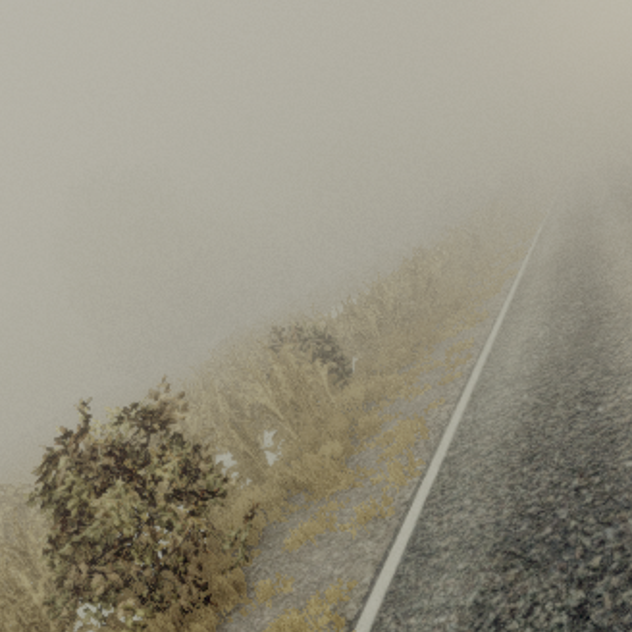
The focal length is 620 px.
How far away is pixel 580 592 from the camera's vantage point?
384cm

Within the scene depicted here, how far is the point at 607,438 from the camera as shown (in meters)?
5.70

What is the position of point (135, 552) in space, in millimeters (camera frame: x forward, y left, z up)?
(5819, 1769, -2330)

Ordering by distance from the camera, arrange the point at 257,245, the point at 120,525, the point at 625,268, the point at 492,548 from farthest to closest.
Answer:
the point at 257,245 → the point at 625,268 → the point at 120,525 → the point at 492,548

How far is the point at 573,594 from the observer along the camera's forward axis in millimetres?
3858

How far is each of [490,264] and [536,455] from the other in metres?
19.2

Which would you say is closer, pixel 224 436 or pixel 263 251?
pixel 224 436

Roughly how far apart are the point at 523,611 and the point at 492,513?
1488 mm

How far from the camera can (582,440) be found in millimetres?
5906

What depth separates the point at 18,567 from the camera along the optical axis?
8.17 meters

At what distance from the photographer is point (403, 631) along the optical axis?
14.3ft

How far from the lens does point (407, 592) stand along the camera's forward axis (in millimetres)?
4837

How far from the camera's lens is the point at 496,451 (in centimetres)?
665

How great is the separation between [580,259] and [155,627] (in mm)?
13069

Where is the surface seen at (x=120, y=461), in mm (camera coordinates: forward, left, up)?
(6901, 2241, -1690)

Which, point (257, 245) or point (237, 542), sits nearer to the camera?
point (237, 542)

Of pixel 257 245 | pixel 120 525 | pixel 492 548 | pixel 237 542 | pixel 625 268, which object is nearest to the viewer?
pixel 492 548

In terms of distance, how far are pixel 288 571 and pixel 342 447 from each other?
2.54 m

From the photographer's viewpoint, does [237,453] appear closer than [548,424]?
No
